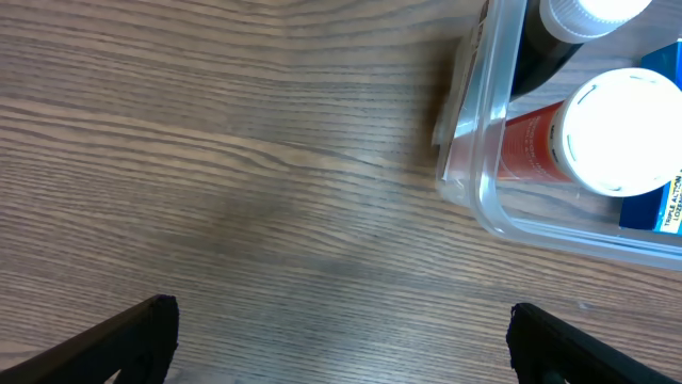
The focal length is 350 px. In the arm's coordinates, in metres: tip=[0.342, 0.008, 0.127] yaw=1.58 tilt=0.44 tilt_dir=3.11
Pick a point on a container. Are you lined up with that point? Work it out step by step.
Container: pixel (555, 217)
Where the gripper would land: (337, 241)
Error right in the image ~ 0.147 m
Error up in the image ~ 0.017 m
Image right, in the arm's axes = (cos(yaw), sin(yaw)) = (cos(1.58), sin(1.58)) = (-0.009, 1.000)
Image up, in the arm's axes = (-sin(yaw), cos(yaw)) = (-1.000, -0.009)
Move = error right * image right + error up * image up = 0.147 * (-0.009, 1.000) + 0.017 * (-1.000, -0.009) = (-0.018, 0.147) m
New position = tip + move = (0.342, 0.008) + (-0.018, 0.147) = (0.324, 0.155) m
Length of the move = sqrt((-0.018)**2 + 0.147**2) = 0.148 m
Lined up (within 0.02 m)? 0.148 >= 0.02, so no
